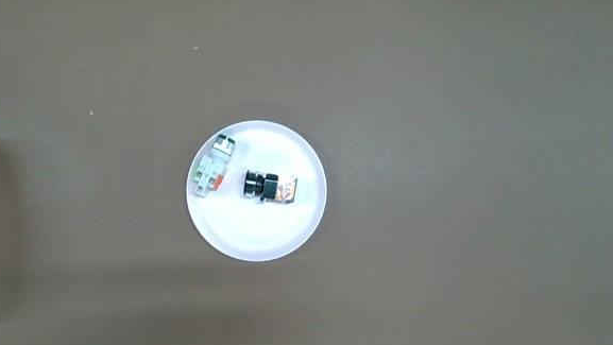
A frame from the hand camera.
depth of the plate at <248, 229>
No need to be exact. 55 centimeters.
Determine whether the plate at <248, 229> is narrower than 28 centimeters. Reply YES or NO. YES.
